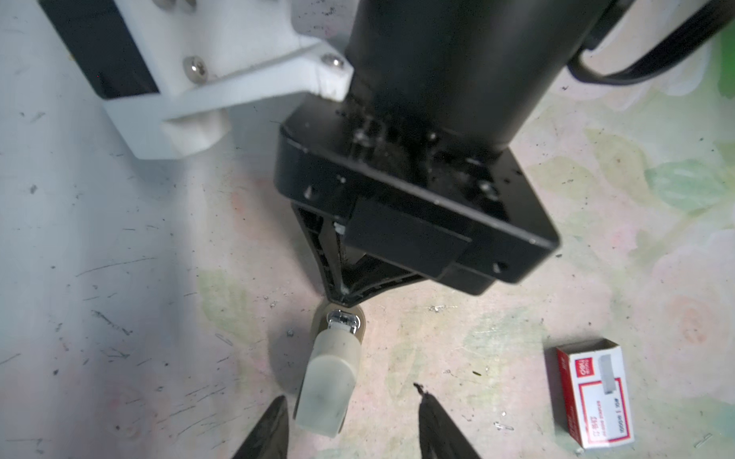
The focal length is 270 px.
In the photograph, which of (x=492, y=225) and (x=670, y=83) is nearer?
(x=492, y=225)

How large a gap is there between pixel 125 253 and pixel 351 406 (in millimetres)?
167

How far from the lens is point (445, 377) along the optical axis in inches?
6.44

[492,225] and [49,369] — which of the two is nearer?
[492,225]

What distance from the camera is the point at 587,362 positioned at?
0.156 m

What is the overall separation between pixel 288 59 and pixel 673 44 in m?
0.096

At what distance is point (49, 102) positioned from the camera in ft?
0.533

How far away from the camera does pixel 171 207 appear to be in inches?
6.37

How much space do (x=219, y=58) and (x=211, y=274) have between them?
11.8 centimetres

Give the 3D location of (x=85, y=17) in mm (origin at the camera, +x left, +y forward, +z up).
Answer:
(78, 75, 55)

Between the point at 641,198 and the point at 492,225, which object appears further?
the point at 641,198

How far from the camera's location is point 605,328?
0.560 ft

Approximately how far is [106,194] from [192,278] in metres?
0.073

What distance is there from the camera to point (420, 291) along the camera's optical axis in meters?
0.166

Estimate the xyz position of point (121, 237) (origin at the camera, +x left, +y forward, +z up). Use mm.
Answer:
(153, 159, -5)

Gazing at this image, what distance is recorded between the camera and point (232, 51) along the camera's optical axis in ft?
0.281

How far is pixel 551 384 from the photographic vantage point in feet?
0.547

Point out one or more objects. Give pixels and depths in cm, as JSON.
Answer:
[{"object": "beige stapler", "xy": [327, 385], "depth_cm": 11.4}]
